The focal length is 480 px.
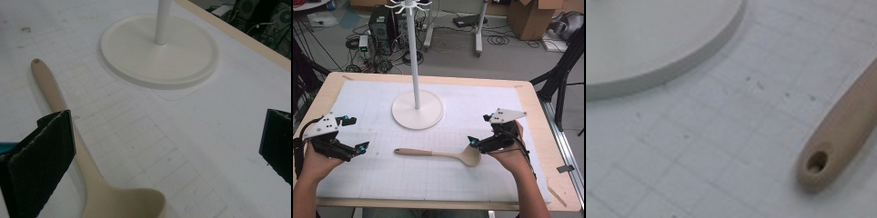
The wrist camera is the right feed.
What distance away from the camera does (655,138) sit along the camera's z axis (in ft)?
0.868

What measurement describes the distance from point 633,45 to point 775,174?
0.120 meters

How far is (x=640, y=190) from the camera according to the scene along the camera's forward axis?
0.243 metres

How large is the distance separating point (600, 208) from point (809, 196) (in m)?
0.101

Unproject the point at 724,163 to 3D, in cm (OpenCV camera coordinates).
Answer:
(-0.4, 2.7, 25.4)

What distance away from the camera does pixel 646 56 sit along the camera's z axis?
29.1 cm

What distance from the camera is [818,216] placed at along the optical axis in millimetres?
236

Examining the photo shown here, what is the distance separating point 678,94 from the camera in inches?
11.24

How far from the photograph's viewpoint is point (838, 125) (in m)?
0.251

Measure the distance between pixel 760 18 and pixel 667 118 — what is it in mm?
106

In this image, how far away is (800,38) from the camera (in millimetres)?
318

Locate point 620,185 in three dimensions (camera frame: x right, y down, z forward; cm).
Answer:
(-5.7, 3.8, 24.5)

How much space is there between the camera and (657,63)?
0.287m

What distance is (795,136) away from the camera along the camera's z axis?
26.6 cm

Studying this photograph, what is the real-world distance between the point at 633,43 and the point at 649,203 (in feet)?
0.355

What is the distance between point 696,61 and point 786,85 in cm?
5.7

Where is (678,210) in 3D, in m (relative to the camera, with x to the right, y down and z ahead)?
(-0.026, 0.048, 0.237)

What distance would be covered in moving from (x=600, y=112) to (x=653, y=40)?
58 millimetres
